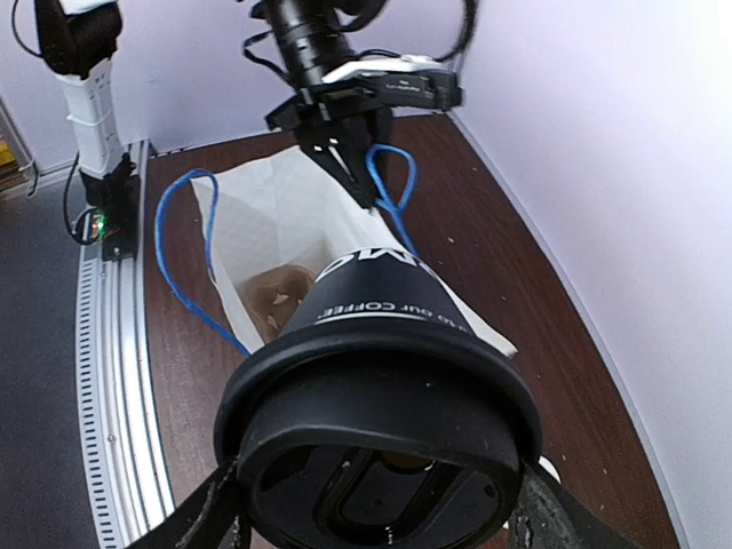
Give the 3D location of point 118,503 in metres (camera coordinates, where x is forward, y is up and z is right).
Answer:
(0.374, -0.307, -0.336)

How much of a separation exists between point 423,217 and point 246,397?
0.642 metres

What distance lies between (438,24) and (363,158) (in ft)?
2.193

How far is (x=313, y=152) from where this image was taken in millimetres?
301

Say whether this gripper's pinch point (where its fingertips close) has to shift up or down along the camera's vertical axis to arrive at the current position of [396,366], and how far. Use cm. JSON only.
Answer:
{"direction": "up", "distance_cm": 3.6}

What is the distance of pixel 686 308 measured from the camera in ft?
1.442

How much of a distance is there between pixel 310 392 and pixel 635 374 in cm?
68.5

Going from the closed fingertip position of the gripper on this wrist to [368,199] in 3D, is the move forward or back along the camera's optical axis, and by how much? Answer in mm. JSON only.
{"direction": "forward", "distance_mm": 215}

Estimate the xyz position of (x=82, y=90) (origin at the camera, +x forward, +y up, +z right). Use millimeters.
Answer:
(350, 223, -356)

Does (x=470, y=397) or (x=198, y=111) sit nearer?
(x=470, y=397)

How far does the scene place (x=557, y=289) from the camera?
653 mm

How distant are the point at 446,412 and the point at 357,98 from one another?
0.244m

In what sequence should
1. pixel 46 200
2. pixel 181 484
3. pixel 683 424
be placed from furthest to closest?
pixel 46 200
pixel 683 424
pixel 181 484

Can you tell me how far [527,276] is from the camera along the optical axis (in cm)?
65.9

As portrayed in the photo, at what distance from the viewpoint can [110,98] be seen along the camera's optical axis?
401 millimetres

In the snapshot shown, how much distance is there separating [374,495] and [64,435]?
1.899 ft

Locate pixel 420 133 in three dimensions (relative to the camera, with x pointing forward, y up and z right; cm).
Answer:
(83.6, 31.3, 11.0)

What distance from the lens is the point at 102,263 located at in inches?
21.96

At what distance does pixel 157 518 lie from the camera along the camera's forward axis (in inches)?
14.85

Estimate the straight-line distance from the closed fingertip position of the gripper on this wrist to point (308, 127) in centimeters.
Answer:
25.6

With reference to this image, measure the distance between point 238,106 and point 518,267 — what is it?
0.656 meters

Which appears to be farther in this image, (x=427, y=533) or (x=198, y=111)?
(x=198, y=111)

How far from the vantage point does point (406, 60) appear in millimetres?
222

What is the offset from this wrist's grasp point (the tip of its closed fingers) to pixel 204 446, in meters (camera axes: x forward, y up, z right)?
(0.351, -0.175, -0.222)

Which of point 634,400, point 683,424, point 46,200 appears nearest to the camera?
point 683,424

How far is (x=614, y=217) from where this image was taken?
1.795 ft

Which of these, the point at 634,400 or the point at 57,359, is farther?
the point at 634,400
